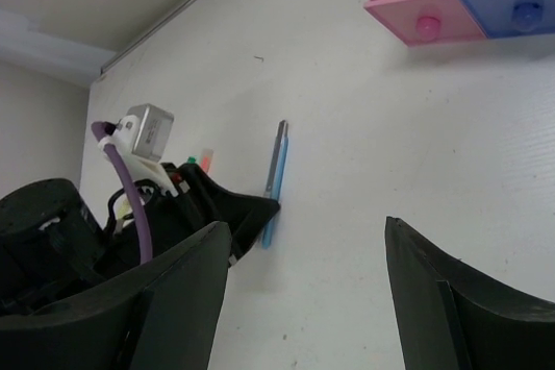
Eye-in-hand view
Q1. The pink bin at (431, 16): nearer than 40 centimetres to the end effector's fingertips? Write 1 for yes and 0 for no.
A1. 1

